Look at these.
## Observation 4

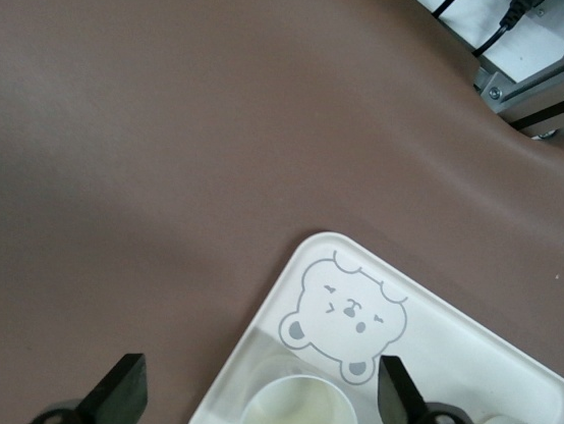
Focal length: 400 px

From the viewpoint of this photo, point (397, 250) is 35 centimeters away.
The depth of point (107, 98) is 33 centimeters.
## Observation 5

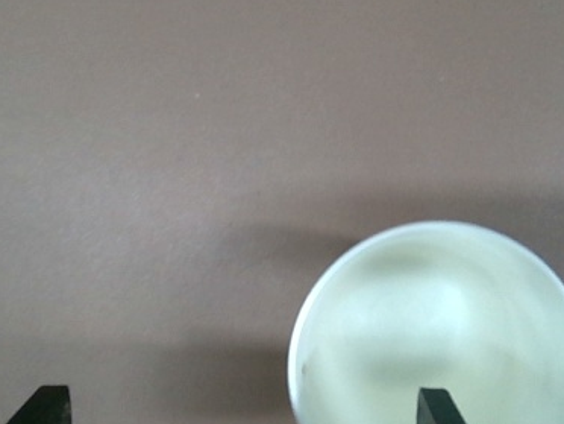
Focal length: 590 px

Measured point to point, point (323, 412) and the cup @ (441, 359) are 7 centimeters apart.
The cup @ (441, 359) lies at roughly 23 centimeters from the camera.
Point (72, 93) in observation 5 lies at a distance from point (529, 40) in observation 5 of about 19 centimeters.
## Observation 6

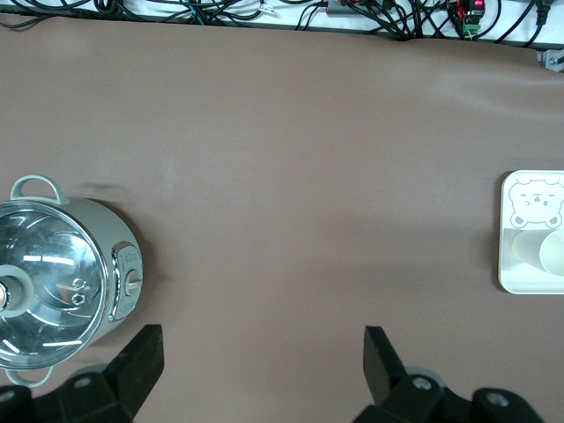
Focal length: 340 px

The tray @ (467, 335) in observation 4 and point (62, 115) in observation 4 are 39 centimeters apart.
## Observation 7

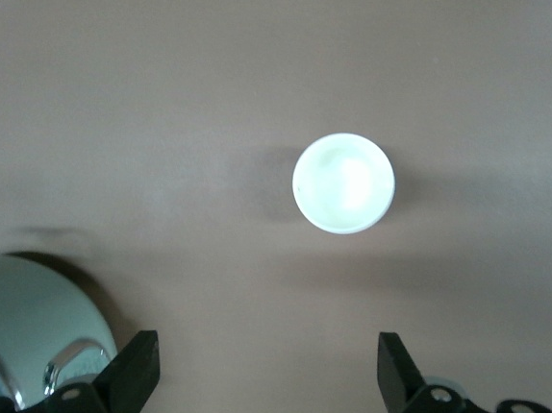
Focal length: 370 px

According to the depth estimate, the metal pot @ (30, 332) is 31 centimeters from the camera.
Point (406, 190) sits 36 centimeters from the camera.
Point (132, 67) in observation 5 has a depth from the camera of 25 centimeters.
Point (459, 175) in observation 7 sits 36 centimeters from the camera.
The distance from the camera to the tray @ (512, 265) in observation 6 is 60 centimeters.
